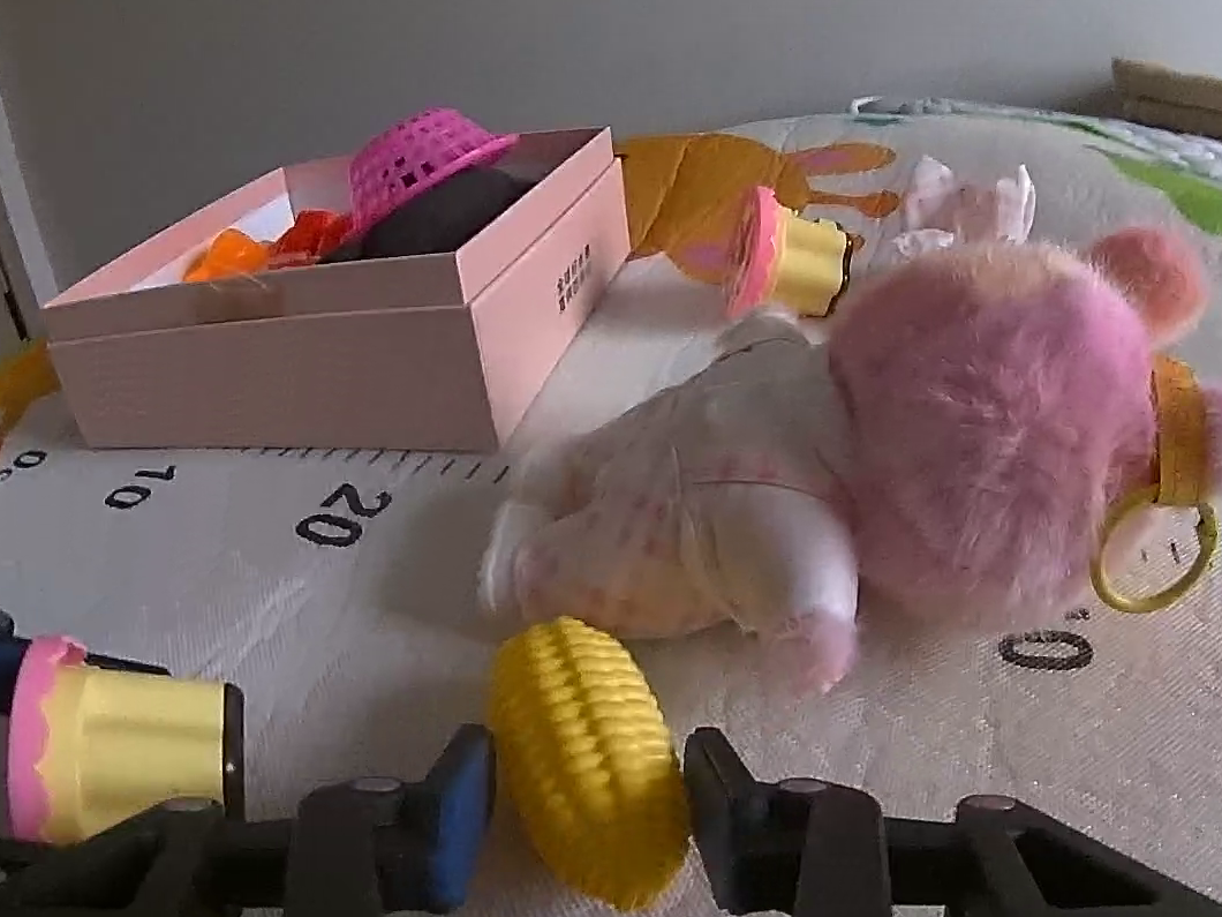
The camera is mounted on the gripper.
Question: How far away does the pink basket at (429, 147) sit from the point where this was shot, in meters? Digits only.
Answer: 0.290

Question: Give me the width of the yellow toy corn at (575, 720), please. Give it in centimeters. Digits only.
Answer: 2.7

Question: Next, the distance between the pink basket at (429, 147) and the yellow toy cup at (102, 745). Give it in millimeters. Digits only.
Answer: 245

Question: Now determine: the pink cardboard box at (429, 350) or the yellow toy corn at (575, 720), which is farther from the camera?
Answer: pink cardboard box

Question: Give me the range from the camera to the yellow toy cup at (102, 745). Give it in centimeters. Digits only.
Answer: 12.8

